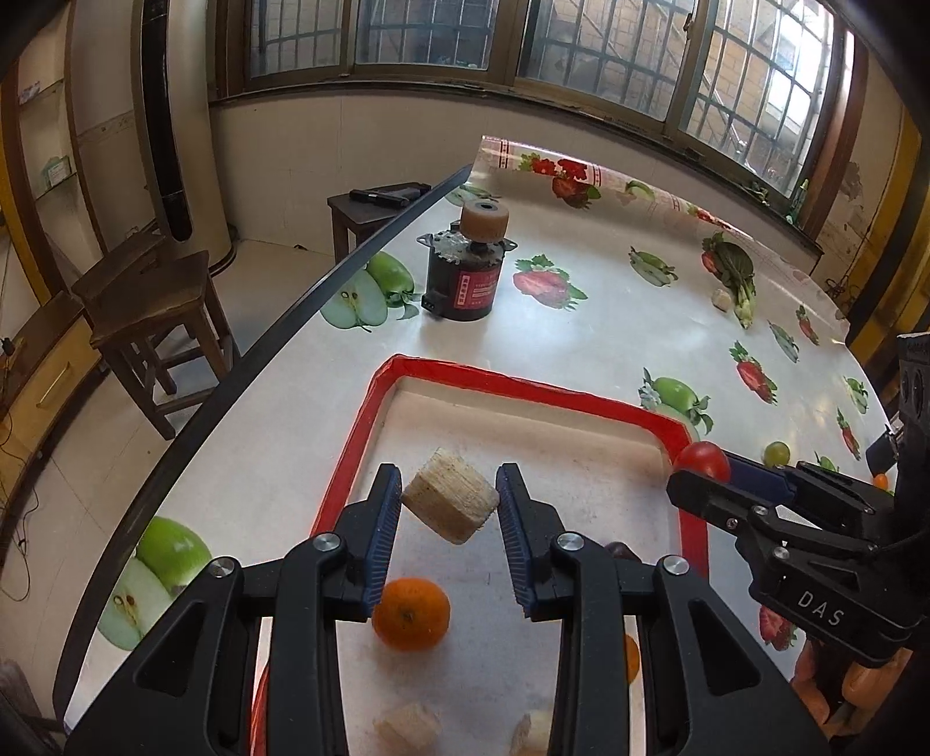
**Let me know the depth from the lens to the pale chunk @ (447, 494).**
4 inches

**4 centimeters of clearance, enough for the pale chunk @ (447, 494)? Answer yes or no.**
yes

